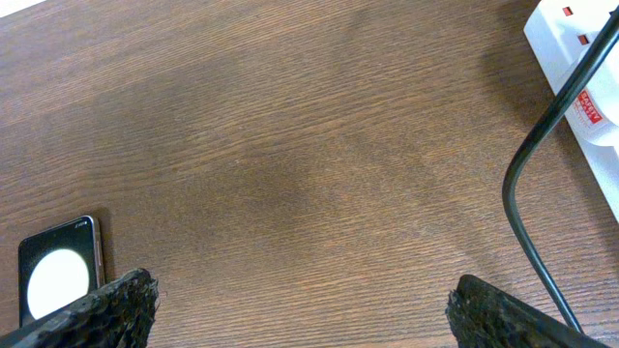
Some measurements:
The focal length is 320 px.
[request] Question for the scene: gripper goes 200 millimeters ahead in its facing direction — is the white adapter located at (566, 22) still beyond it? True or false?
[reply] False.
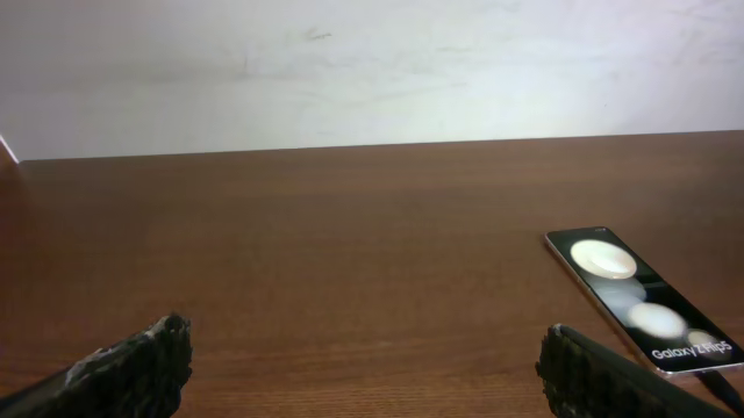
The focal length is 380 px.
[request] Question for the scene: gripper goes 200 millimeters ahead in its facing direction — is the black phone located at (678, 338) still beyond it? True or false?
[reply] False.
